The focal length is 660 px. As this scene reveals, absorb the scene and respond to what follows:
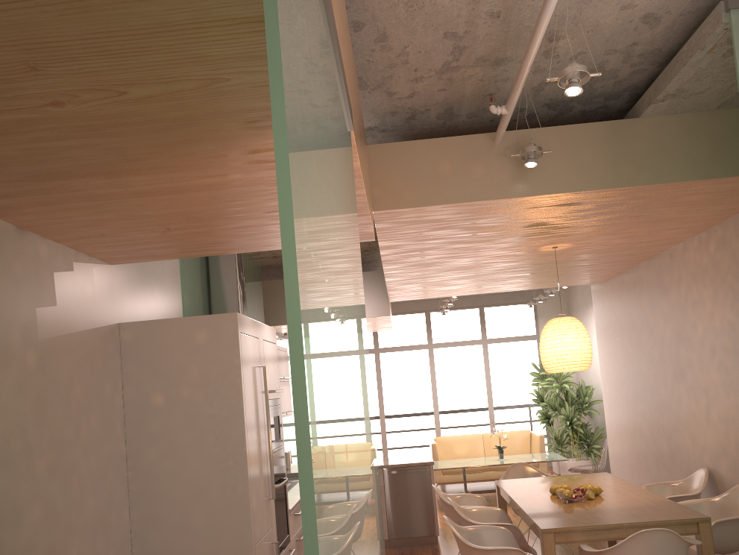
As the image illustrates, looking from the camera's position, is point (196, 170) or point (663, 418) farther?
point (663, 418)

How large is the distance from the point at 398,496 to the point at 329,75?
633cm

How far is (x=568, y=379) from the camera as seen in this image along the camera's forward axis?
34.2 feet

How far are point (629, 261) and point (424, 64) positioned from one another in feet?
12.8

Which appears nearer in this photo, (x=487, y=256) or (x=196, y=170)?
(x=196, y=170)

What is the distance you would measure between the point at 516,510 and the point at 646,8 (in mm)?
3517

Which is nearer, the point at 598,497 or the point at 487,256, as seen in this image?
the point at 598,497

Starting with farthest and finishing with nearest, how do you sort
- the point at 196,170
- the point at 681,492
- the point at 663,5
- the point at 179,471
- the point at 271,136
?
the point at 681,492 > the point at 179,471 > the point at 663,5 > the point at 196,170 > the point at 271,136

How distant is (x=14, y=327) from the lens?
286cm

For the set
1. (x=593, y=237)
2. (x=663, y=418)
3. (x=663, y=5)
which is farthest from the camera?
(x=663, y=418)

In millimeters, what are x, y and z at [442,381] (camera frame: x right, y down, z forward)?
(1375, 1956, 12261)

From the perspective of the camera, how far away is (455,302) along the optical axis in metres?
12.4

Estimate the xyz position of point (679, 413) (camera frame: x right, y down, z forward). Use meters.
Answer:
(2.84, 1.24, 5.95)

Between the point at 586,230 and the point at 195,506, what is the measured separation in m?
3.34

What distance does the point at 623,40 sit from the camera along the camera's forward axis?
11.3 feet

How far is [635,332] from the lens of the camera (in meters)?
6.96

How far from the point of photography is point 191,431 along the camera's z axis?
381cm

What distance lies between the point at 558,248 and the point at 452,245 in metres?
1.04

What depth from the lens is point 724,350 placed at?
507 centimetres

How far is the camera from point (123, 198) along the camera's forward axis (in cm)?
273

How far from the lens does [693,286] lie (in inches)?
219

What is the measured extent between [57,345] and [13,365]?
39cm

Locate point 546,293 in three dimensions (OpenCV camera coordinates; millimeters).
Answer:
(3341, 308, 12430)
